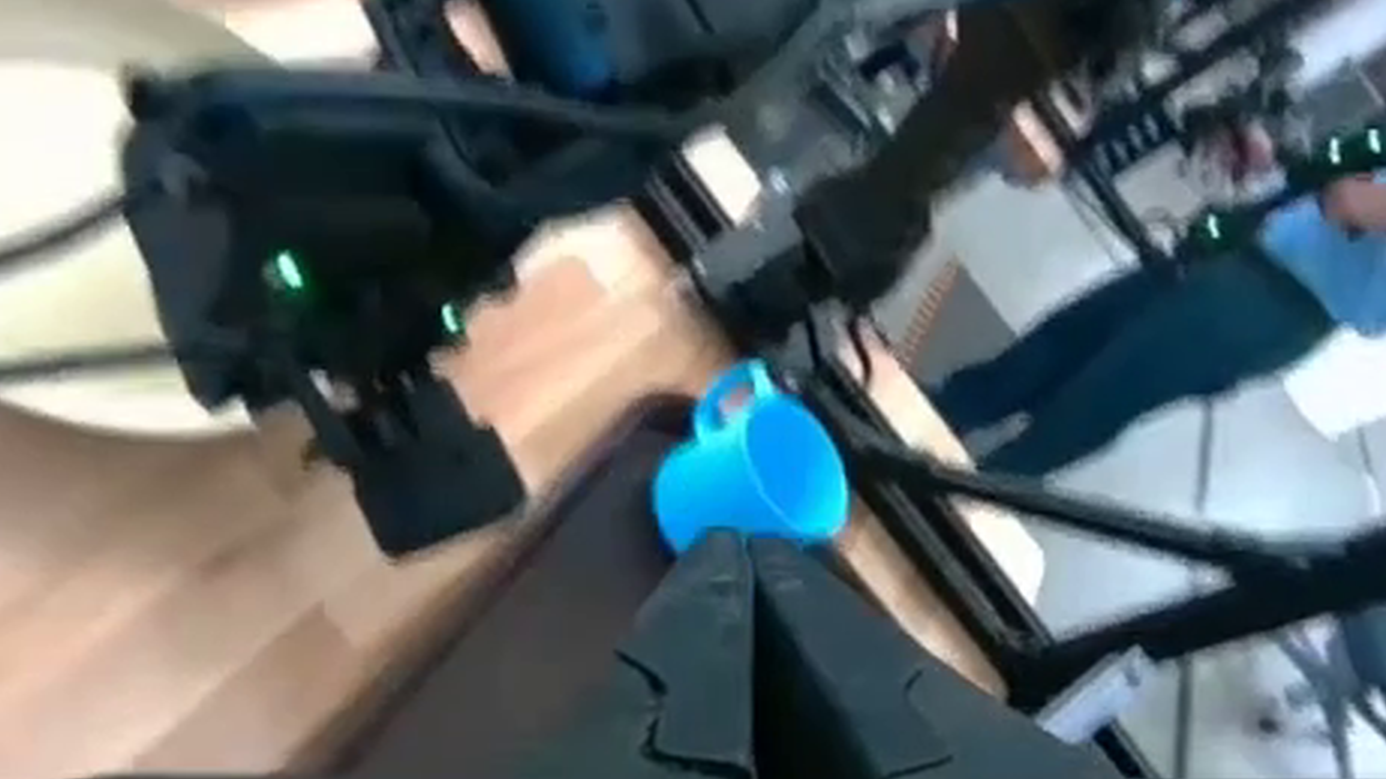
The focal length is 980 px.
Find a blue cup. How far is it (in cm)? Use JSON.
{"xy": [750, 479], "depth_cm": 53.9}
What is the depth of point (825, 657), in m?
0.08
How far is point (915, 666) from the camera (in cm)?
7.4
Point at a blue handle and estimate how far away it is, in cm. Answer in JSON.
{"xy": [750, 374], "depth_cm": 61.3}
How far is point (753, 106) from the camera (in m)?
0.28
